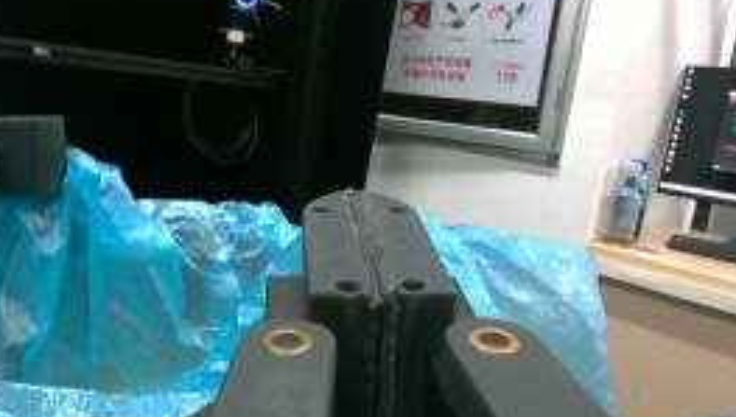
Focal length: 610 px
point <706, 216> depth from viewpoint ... 2.126 meters
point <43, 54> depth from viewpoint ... 1.160 meters
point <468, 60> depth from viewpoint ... 1.641 meters
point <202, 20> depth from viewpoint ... 1.481 meters
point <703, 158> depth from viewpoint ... 1.707 meters
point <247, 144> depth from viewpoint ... 1.670 meters
